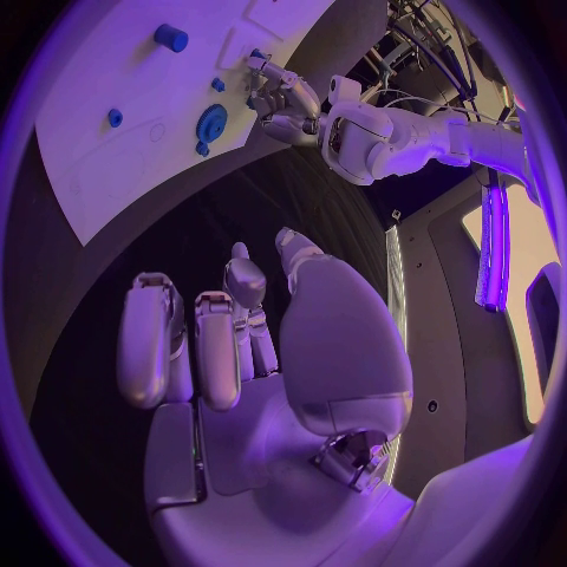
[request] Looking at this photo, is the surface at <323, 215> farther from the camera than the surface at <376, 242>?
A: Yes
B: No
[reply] B: No
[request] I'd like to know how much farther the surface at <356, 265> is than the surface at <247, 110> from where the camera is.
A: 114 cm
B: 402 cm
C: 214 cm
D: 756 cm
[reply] A: 114 cm
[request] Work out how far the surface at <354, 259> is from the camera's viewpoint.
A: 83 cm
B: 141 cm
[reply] B: 141 cm
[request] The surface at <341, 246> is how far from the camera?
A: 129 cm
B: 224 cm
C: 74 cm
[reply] A: 129 cm
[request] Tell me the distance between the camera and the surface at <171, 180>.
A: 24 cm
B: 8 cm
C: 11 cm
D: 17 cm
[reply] A: 24 cm
